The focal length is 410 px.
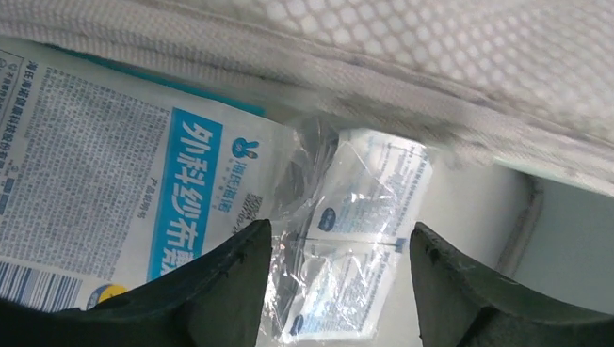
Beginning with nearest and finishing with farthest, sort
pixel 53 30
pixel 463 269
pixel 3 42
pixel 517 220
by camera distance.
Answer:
pixel 53 30 < pixel 463 269 < pixel 3 42 < pixel 517 220

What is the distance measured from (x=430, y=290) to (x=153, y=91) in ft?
0.347

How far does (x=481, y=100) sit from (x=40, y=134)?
0.130m

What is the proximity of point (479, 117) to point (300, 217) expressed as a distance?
3.56 inches

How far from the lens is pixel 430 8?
83 millimetres

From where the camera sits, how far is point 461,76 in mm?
82

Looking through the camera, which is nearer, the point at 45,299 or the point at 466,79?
the point at 466,79

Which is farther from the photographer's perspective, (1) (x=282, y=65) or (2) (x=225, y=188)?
(2) (x=225, y=188)

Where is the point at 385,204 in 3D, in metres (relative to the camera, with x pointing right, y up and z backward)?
(0.033, -0.013, -0.166)

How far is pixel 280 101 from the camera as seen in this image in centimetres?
7.9

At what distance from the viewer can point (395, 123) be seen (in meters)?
0.081

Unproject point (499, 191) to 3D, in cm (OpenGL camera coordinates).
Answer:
(9.2, -0.9, -18.5)

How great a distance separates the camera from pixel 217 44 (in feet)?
0.237

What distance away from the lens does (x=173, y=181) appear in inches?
5.58

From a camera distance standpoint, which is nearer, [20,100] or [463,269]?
[463,269]

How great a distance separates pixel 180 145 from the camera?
14.0cm

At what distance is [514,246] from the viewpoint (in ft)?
0.633

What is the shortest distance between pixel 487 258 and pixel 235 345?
144 mm

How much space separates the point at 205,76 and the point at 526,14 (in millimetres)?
72

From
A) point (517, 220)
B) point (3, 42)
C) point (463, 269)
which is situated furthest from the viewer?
point (517, 220)

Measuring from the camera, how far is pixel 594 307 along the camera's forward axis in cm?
14.7

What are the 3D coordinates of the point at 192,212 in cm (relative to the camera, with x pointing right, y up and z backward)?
(-3.9, -1.4, -14.4)
